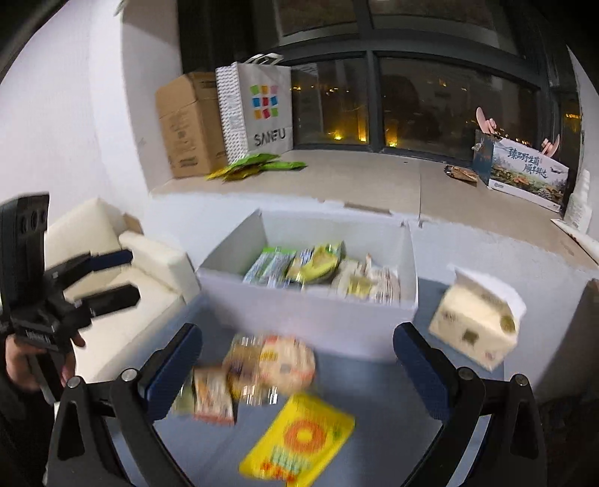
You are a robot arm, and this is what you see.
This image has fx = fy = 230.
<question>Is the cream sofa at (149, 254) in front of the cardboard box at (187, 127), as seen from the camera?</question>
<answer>no</answer>
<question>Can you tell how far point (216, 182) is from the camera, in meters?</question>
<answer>0.647 meters</answer>
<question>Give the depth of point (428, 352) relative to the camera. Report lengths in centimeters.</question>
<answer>7.7 centimeters</answer>
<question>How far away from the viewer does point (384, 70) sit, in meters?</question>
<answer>0.591 meters</answer>
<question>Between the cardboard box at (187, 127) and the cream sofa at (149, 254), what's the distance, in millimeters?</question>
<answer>541 millimeters</answer>
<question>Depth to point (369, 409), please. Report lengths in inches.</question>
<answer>9.0 inches</answer>
